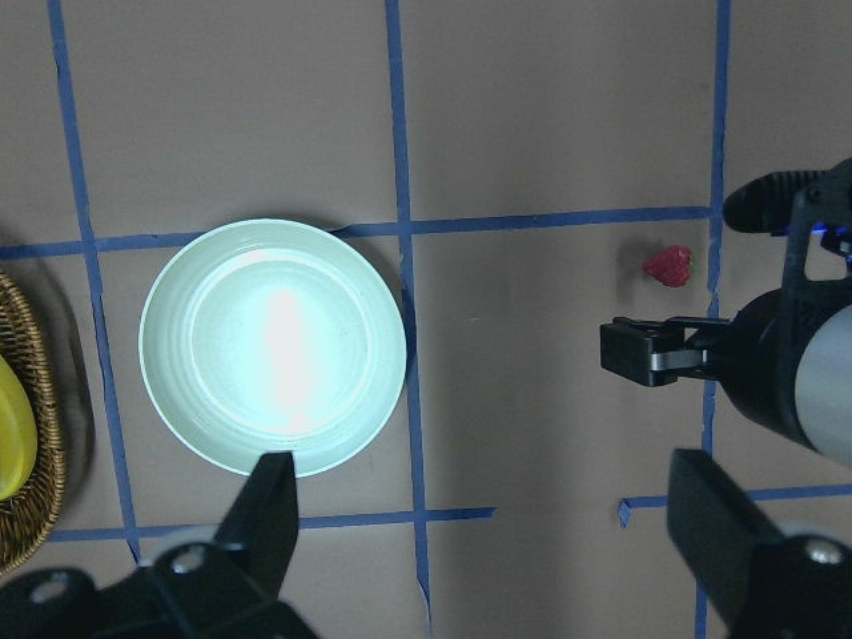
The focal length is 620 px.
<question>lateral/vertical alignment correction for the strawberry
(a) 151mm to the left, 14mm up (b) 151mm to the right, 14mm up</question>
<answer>b</answer>
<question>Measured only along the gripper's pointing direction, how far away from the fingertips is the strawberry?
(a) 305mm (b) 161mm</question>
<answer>a</answer>
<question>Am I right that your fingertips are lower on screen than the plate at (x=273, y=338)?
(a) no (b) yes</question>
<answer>b</answer>
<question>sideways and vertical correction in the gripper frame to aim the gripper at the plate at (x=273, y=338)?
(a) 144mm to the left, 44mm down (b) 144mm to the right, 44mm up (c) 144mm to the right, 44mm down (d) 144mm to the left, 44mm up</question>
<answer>a</answer>
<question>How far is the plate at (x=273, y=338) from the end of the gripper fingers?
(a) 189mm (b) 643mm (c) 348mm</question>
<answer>c</answer>
